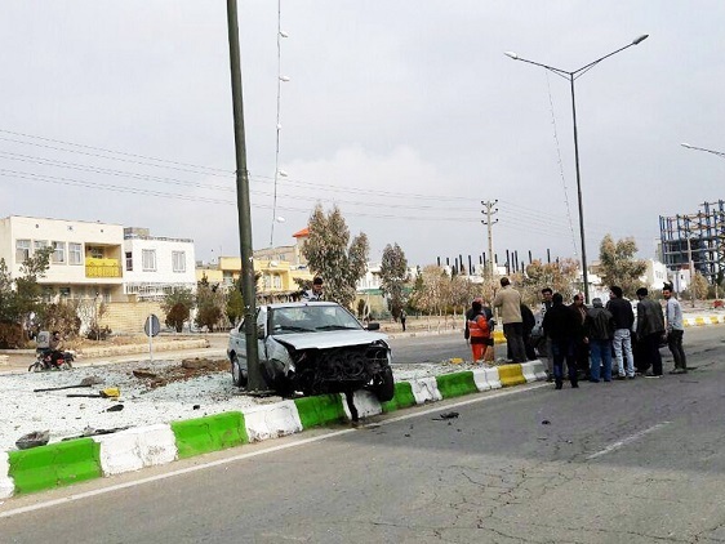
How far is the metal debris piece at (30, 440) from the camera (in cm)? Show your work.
Edges: (14, 444), (50, 435)
Actual span ≈ 39.4 cm
Span in pixels = √((50 − 14)² + (444 − 435)²) = 37 px
Focal length ≈ 780 px
Depth = focal length × actual span / span in pixels = 780 × 39.4 / 37 = 830.6 cm
